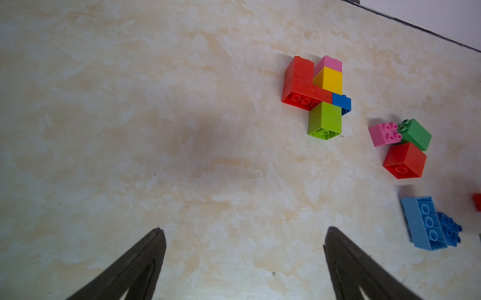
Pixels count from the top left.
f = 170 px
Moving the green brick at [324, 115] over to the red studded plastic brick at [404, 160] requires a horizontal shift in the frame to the right.
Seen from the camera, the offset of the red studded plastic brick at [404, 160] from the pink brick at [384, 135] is 1.2 centimeters right, 3.5 centimeters down and 2.0 centimeters back.
